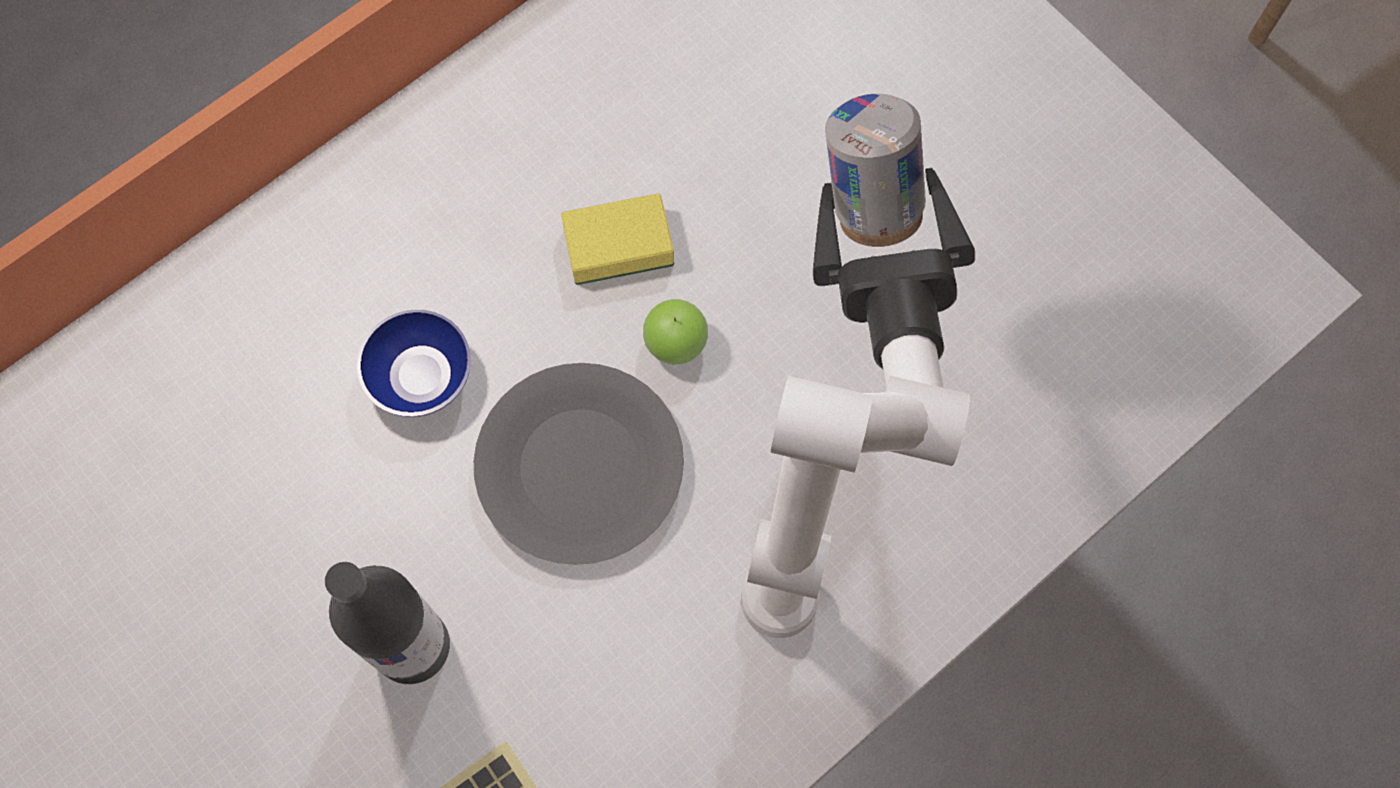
what is distance of the jar seen at [877, 168] to the camera
Measure in centimeters.
=> 131
what is distance of the bowl seen at [414, 363] to the camera
Measure in centimeters.
=> 159
Checking: how far is the plate seen at [578, 463] from my camera right now in centimeters?
=> 155
Is the bottle seen at [386, 622] less than 70cm away from where the picture was taken?
=> no
How far does the camera sit from the surface at [82, 79] in centimeters?
=> 244
i need the depth for the surface at [437, 342]
Measure in centimeters.
=> 159
Which is at less depth: the surface at [925, 448] or the surface at [1071, 103]?
=> surface at [925, 448]
